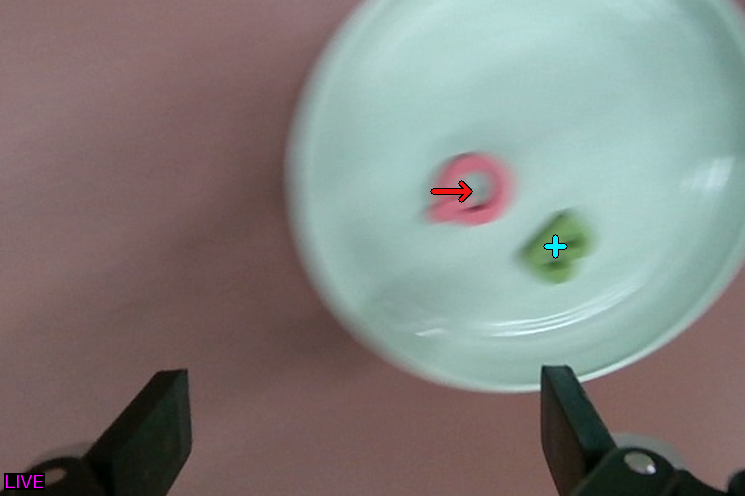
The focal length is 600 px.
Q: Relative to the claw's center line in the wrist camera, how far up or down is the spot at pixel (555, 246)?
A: Offset is 0.4 inches up.
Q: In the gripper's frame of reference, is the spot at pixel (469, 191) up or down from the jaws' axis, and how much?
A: Just 1.4 inches up.
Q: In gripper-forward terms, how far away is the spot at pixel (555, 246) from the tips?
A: Close to 4.2 inches.
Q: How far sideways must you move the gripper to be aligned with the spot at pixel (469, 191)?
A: Around 1.6 inches right.
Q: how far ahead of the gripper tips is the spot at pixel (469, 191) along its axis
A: Around 4.0 inches to go.
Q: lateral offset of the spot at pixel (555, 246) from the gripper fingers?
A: About 3.2 inches right, I think.
